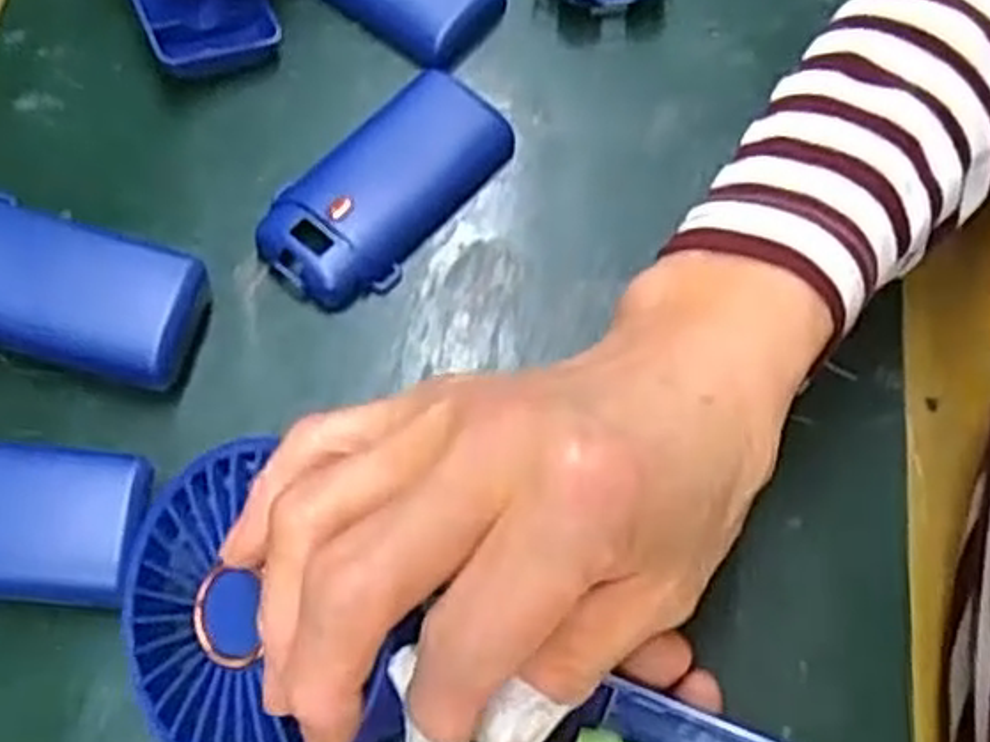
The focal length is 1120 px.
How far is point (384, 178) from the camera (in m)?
0.373
